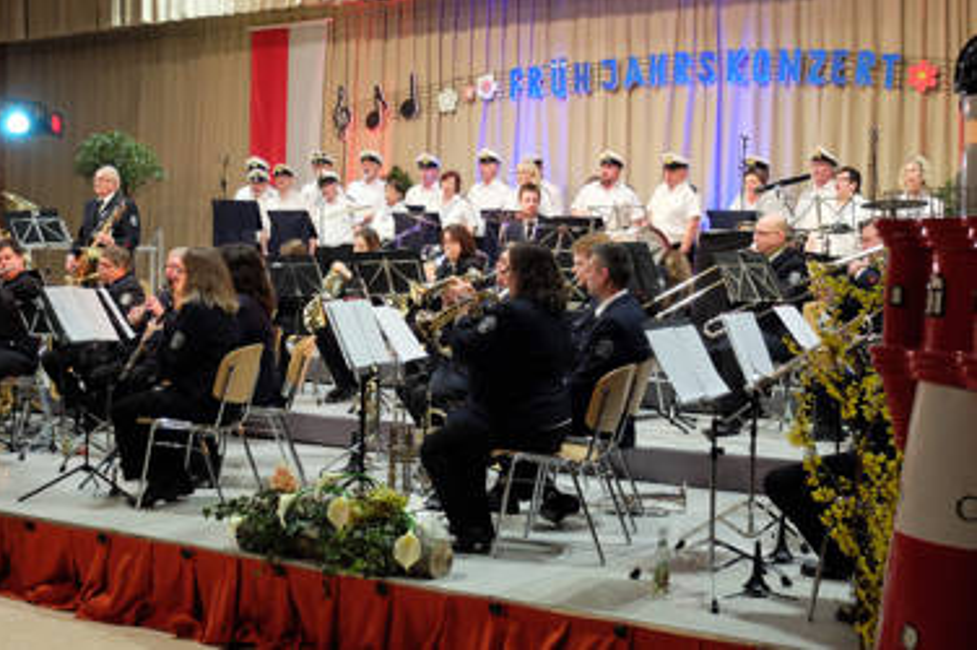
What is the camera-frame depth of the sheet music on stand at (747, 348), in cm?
582.8
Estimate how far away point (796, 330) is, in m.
6.586
